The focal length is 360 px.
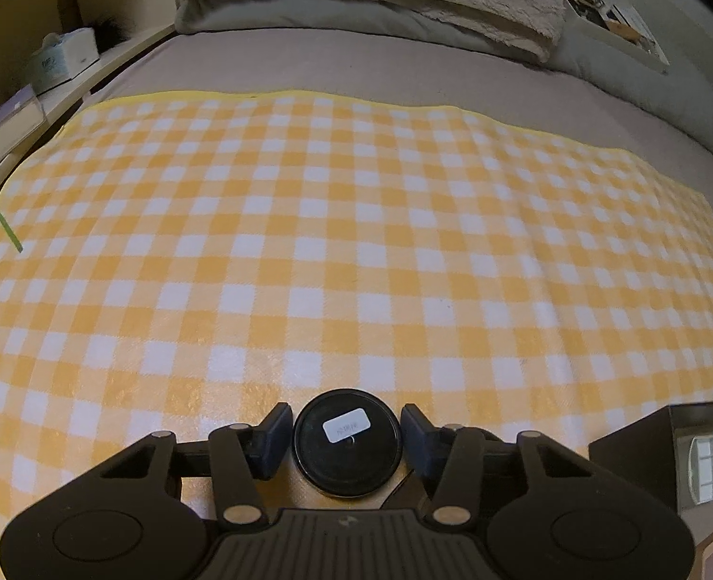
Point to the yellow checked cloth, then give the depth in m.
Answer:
(347, 244), 0.228 m

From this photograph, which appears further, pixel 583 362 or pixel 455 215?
pixel 455 215

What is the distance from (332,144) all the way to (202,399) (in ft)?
0.76

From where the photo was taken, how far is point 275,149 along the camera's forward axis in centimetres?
27.9

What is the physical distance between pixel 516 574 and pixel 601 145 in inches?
20.79

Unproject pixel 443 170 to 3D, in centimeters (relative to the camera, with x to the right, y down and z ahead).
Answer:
(7.5, -10.3, 28.7)

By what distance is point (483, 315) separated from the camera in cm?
20.7

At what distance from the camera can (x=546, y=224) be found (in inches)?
10.42

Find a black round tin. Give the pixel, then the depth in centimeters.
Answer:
(347,449), 13.8 centimeters

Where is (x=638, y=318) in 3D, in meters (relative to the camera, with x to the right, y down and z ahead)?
(0.225, 0.015, 0.216)

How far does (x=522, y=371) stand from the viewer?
0.613 feet

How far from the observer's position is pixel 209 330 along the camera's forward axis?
0.583 ft

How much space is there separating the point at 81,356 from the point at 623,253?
1.371ft

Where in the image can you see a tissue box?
(63, 58)

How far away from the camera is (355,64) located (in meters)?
0.43

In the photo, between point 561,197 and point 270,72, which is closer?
point 561,197

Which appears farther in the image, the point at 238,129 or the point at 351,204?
the point at 238,129

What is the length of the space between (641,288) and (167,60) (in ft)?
2.19

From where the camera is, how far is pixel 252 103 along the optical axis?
1.050 ft

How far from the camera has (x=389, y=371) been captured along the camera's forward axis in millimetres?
181
